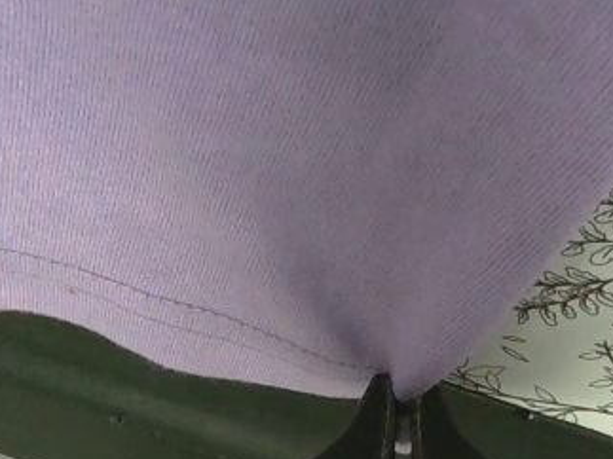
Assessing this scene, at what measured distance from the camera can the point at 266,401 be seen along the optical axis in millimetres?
169

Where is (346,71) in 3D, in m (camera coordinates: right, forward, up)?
(0.005, 0.099, 0.020)

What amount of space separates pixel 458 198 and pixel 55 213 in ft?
0.228

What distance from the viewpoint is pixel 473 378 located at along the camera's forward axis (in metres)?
0.139

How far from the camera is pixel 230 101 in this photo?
4.29 inches

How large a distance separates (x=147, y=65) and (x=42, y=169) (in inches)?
1.19

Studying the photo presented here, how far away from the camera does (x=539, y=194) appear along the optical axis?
96mm

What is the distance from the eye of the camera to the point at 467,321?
0.386 ft

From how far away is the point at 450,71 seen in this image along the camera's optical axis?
92 mm

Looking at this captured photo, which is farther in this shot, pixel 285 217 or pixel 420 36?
pixel 285 217

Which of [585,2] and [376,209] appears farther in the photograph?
[376,209]

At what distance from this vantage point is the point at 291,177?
0.116 meters

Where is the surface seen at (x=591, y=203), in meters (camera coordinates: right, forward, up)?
(0.037, 0.093, 0.003)

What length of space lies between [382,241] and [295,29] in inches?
1.44

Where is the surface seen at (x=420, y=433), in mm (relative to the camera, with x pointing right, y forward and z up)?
(17, 108, -30)

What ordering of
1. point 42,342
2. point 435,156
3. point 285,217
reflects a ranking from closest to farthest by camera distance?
point 435,156 < point 285,217 < point 42,342

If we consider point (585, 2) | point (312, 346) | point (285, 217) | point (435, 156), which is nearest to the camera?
point (585, 2)

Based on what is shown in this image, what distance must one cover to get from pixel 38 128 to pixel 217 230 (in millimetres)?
31

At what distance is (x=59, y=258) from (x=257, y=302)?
0.117ft

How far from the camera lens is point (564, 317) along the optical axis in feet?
0.390

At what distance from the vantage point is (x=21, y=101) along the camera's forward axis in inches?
4.67

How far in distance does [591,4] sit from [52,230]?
0.097m
